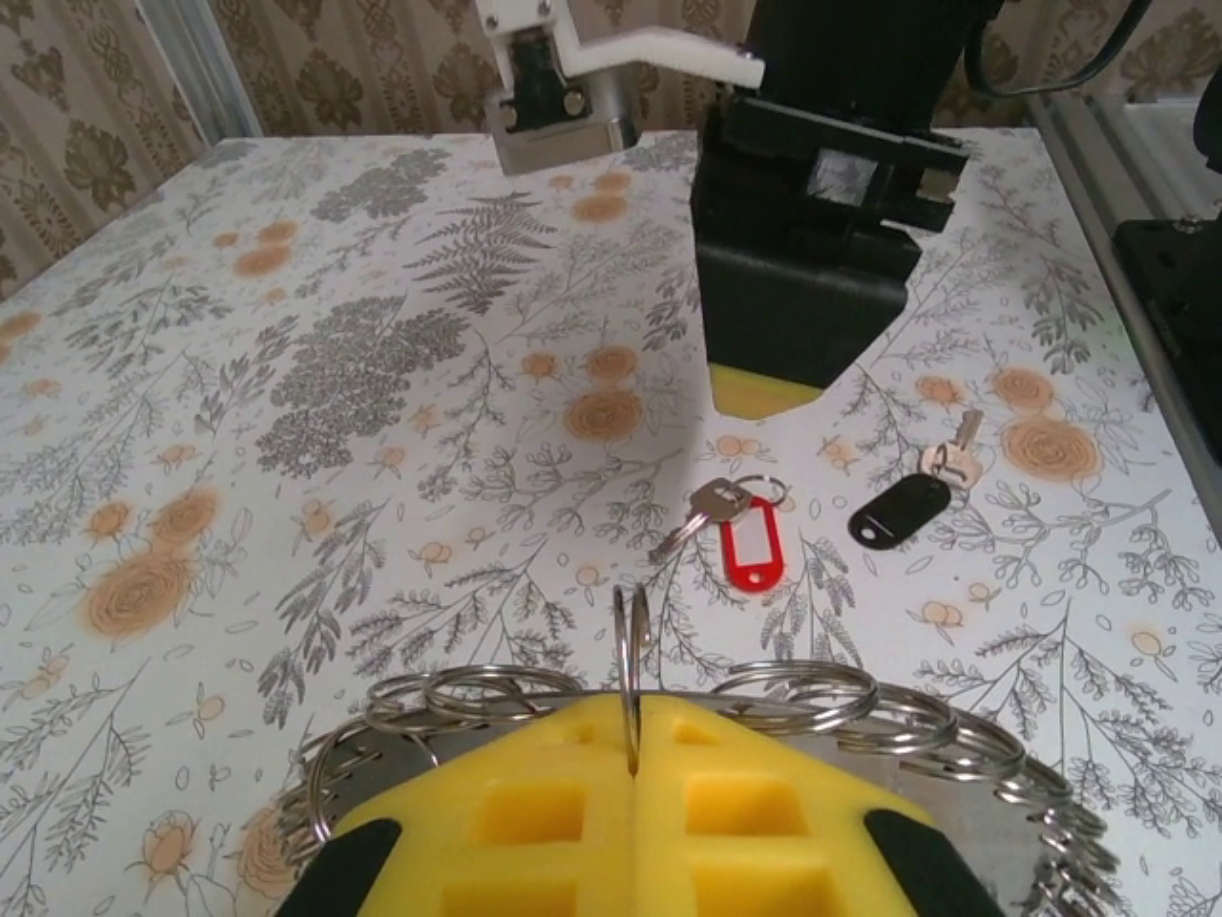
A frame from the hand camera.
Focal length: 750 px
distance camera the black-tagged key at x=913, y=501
12.2 inches.
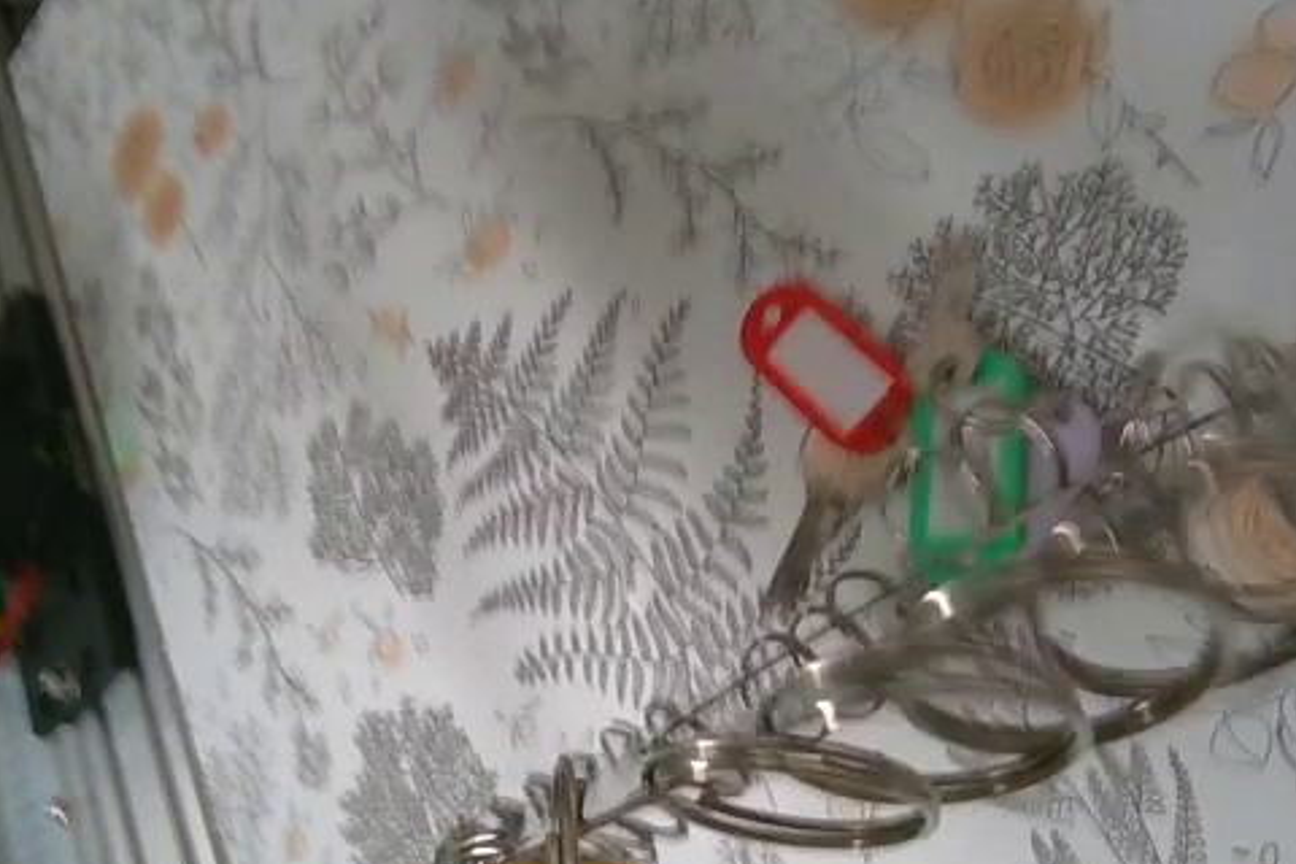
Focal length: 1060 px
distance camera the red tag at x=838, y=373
8.7 inches.
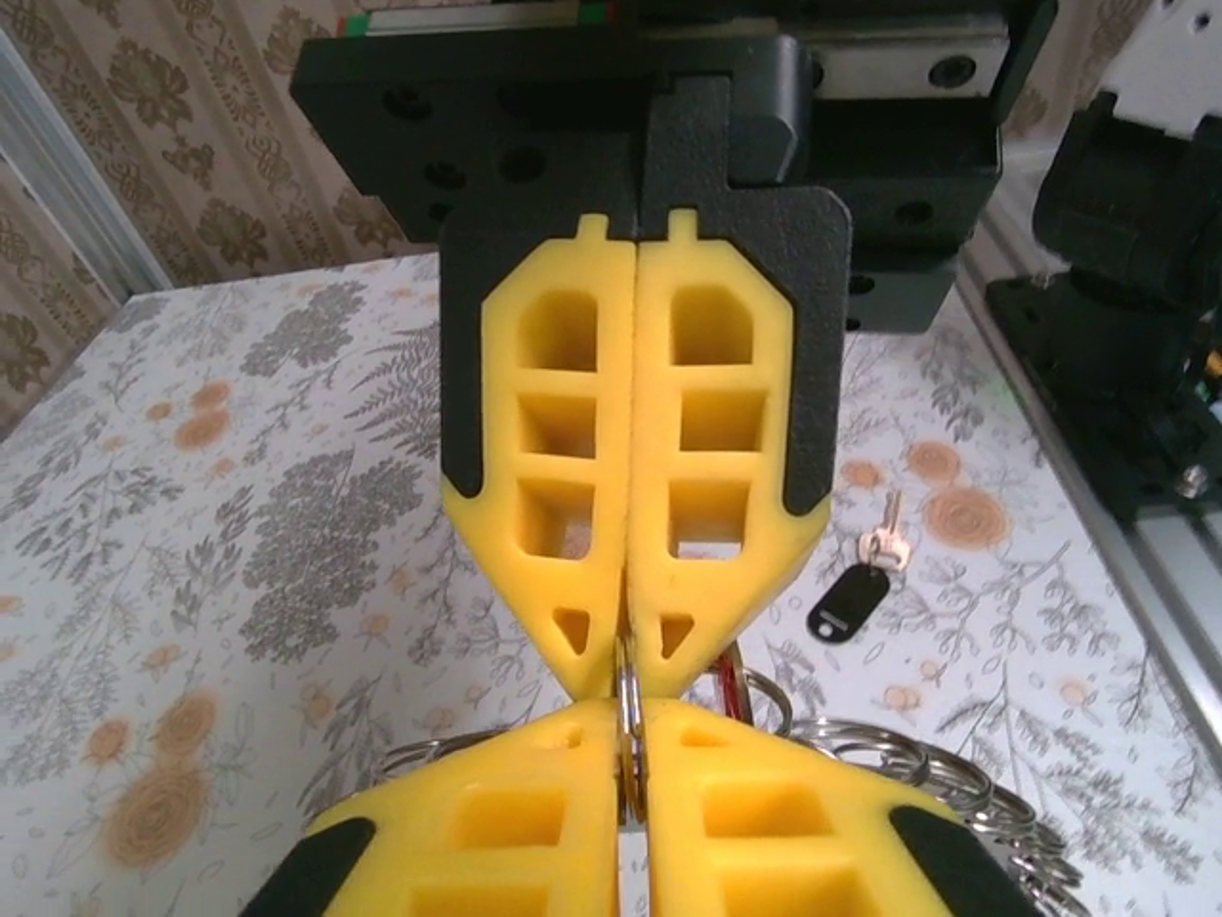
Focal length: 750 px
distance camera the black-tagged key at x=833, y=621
13.3 inches.
